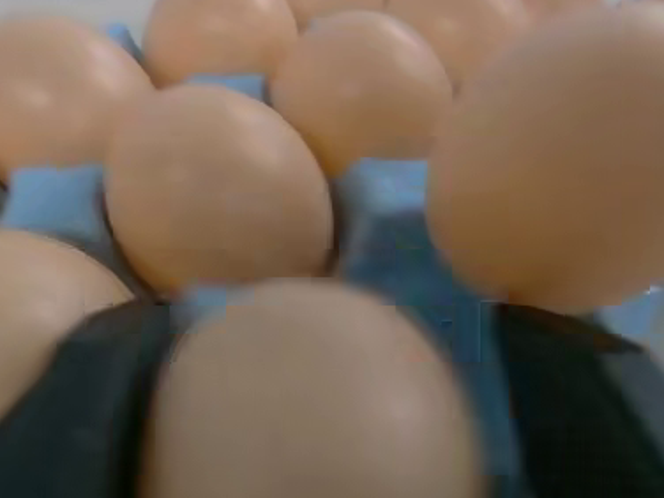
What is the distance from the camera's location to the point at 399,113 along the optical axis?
131mm

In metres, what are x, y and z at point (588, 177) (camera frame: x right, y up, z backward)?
(0.030, 0.008, -0.086)

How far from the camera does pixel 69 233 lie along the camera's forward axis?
0.384 feet

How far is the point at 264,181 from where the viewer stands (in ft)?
0.365

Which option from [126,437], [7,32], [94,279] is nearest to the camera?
[126,437]

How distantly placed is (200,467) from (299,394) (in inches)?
0.48

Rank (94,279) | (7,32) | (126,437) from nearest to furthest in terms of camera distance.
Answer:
(126,437), (94,279), (7,32)

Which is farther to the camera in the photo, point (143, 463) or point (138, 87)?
point (138, 87)

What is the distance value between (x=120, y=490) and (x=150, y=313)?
30 mm

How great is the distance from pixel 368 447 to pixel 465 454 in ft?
0.040

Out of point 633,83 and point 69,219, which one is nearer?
point 633,83

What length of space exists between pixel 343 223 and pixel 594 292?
43mm

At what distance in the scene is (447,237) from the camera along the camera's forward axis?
0.327ft

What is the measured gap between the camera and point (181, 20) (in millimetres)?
153

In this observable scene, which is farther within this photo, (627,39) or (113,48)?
(113,48)

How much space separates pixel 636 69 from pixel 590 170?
13 mm

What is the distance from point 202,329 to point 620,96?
0.187ft

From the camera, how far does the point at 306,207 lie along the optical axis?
0.375 ft

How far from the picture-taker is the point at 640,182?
8.5 centimetres

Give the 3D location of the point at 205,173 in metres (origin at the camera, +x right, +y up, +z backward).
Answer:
(-0.020, 0.012, -0.109)

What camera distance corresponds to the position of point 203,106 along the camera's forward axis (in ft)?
0.380

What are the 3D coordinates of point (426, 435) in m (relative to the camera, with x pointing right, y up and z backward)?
(0.009, -0.019, -0.070)

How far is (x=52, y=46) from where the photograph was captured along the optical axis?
0.449ft
